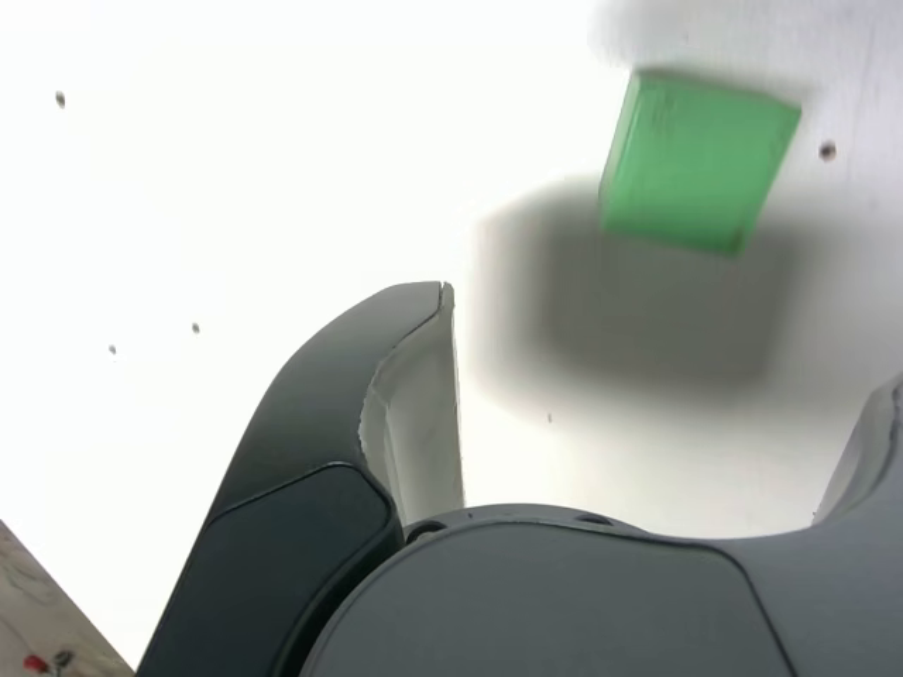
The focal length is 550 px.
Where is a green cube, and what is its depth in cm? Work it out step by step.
Location: (697, 147)
Edge pixels: (613, 146), (771, 181)
Size in pixels = √((771 - 613)² + (181 - 146)²) = 162 px
Real size ≈ 4.1 cm
Distance from the camera = focal length × real size / size in pixels = 550 × 4.1 / 162 = 13.9 cm
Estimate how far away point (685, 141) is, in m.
0.141
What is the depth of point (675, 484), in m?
0.244
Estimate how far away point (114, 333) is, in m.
0.279
